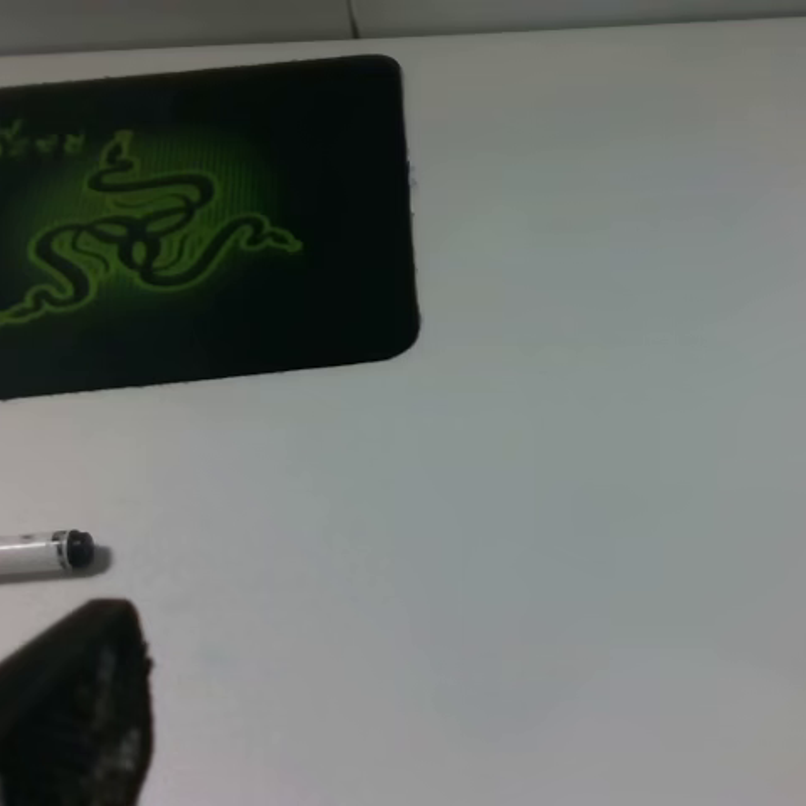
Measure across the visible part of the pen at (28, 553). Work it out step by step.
Actual size ≈ 1.7 cm
Endpoints: (27, 535), (31, 577)
Apparent size = √((31 − 27)² + (577 − 535)²) = 42 px
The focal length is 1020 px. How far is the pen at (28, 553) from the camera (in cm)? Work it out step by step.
Distance = focal length × actual size ÷ apparent size = 1020 × 1.7 ÷ 42 = 41.3 cm
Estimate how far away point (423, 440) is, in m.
0.46
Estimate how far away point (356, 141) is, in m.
0.58
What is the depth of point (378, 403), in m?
0.47
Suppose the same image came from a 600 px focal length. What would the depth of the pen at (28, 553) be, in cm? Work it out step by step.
Distance = focal length × actual size ÷ apparent size = 600 × 1.7 ÷ 42 = 24.3 cm
